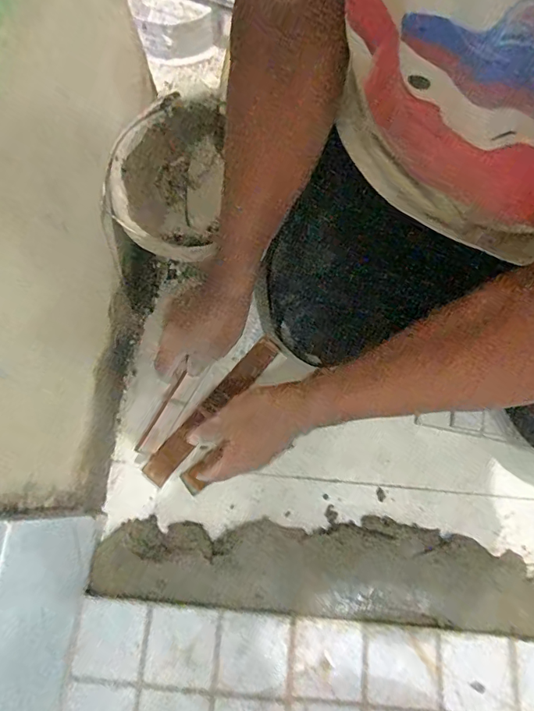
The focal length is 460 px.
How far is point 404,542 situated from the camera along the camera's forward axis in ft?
1.873

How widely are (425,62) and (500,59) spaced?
1.59 inches

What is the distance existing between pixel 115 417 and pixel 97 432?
3.8cm

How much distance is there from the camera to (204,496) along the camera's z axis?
2.012 feet

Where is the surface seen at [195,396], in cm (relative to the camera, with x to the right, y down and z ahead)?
(-9.8, 5.6, 63.5)

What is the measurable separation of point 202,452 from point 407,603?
12.11 inches

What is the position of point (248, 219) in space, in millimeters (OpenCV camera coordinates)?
(-18, -136, 462)

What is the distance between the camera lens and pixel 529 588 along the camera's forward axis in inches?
21.59

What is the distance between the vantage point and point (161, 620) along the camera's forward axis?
536 millimetres

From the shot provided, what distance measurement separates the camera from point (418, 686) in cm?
50.5

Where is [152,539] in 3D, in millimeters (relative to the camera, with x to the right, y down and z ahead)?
(-145, 233, 585)

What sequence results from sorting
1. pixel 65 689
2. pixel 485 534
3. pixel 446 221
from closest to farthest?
1. pixel 446 221
2. pixel 65 689
3. pixel 485 534

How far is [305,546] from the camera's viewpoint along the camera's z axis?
574 millimetres

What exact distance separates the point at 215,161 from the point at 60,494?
48.0cm

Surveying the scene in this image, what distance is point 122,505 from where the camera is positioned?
60.1 cm

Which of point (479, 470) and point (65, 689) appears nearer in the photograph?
point (65, 689)

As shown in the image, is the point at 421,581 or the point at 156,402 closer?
the point at 421,581

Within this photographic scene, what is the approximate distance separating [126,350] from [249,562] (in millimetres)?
334

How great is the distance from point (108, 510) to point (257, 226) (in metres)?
0.406

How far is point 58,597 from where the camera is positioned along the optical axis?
50.2 centimetres

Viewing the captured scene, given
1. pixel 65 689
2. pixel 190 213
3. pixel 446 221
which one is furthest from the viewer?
pixel 190 213

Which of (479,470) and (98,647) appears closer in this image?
(98,647)

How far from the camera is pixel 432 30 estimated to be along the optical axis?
225 millimetres
